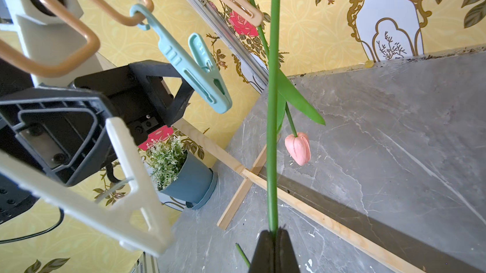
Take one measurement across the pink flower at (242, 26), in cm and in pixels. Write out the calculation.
Real span ≈ 11.1 cm
Edge pixels: (229, 17), (255, 36)
Apparent span = √((255 - 229)² + (36 - 17)²) = 32 px
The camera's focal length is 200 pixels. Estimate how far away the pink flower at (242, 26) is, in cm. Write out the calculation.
Depth = focal length × real span / apparent span = 200 × 11.1 / 32 = 69.4 cm
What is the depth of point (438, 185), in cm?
27.2
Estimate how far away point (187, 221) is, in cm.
62.4
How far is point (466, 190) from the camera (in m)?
0.250
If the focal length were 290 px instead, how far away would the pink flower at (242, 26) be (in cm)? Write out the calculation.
Depth = focal length × real span / apparent span = 290 × 11.1 / 32 = 100.6 cm
